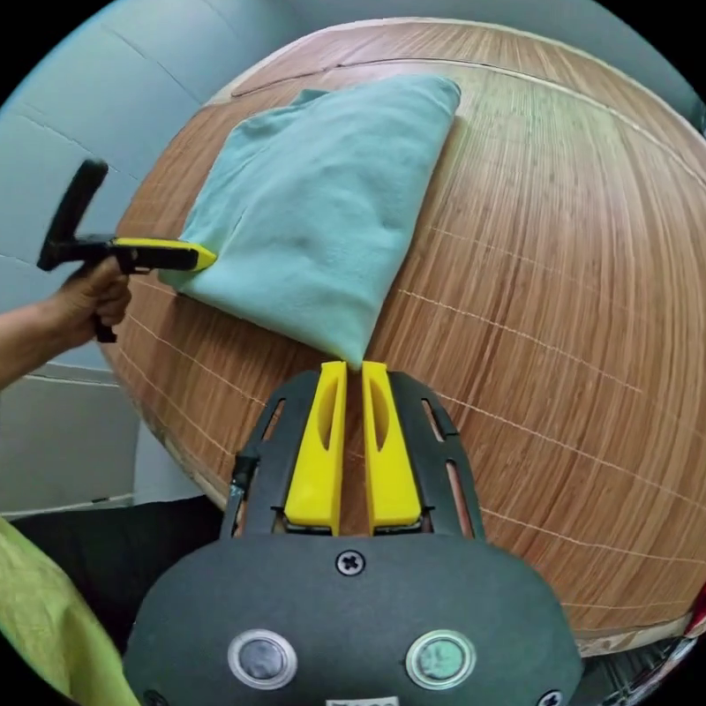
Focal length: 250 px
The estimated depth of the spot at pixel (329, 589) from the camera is 1.5 inches.
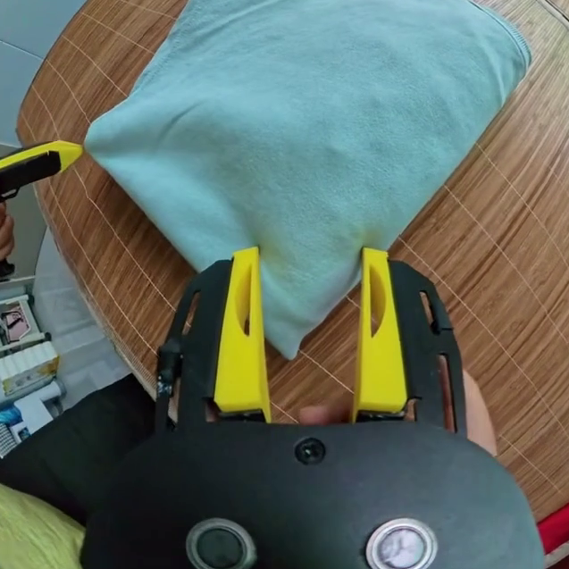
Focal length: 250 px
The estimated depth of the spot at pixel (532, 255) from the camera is 6.3 inches.
